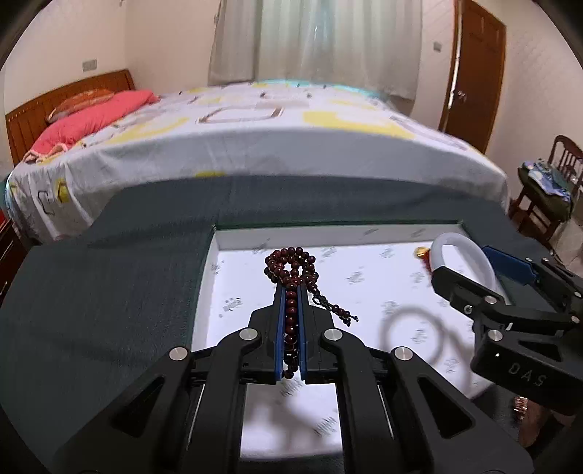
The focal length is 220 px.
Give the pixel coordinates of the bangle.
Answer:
(459,244)

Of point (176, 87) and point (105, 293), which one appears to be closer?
point (105, 293)

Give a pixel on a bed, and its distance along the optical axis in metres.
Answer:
(255, 146), 0.412 metres

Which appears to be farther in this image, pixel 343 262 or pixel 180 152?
pixel 180 152

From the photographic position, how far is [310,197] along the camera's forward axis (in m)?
0.358

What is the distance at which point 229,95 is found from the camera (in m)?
0.912

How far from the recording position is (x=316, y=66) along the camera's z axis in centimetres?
133.3

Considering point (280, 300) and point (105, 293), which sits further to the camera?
point (105, 293)

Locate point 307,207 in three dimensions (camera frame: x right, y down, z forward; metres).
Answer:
(0.024, -0.043, 0.338)

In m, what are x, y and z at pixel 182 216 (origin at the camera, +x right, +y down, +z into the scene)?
(-0.166, -0.030, 0.310)

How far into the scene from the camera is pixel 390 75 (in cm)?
131.3

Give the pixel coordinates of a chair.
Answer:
(551,205)

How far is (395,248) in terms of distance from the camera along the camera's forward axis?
257mm

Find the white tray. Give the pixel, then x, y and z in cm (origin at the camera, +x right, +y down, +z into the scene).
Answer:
(255, 239), at (-3.9, 0.4, 24.1)

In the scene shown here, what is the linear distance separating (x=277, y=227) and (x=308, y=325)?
0.535 ft

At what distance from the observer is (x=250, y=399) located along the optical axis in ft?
0.437

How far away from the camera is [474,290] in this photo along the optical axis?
0.089 metres

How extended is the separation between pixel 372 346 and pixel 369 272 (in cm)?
8.4

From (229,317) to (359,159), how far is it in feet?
1.236

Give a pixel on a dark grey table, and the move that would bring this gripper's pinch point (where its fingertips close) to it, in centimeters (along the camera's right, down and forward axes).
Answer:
[109, 292], offset (-20.8, 3.0, 5.7)

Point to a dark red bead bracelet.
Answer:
(292,266)

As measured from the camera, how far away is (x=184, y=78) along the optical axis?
137.6 cm

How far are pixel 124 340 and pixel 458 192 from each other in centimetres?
66.6
